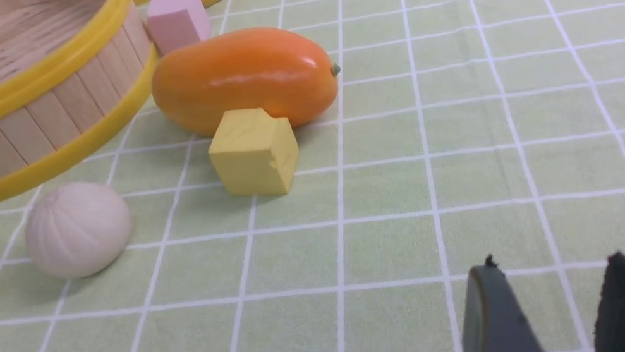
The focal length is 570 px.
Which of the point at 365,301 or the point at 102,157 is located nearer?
the point at 365,301

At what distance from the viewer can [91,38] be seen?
35.5 centimetres

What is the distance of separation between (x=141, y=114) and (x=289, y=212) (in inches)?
6.08

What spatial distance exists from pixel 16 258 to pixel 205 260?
11.6cm

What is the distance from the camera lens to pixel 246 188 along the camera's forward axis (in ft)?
1.033

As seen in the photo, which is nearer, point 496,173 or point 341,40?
point 496,173

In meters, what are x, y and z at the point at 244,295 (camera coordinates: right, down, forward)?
(-0.032, 0.057, 0.275)

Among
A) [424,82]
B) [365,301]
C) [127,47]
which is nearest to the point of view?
[365,301]

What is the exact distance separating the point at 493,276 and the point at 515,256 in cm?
16.3

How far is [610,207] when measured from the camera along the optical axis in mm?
262

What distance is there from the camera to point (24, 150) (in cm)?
35.4

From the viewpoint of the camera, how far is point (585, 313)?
23.0 cm

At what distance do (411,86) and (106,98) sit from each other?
0.646 ft

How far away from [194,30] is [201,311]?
0.227m

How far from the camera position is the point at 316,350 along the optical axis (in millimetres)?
247

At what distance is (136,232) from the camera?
0.320 metres

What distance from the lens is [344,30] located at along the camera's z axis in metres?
0.419

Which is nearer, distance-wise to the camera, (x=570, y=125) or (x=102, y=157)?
(x=570, y=125)

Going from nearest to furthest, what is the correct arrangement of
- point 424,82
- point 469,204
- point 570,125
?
point 469,204 → point 570,125 → point 424,82

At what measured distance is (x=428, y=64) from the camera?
36.9cm

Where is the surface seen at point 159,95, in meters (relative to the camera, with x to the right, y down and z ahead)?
(-0.092, -0.049, 0.349)

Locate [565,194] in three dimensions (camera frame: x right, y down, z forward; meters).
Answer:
(0.121, 0.009, 0.273)

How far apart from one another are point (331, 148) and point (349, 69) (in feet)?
0.253
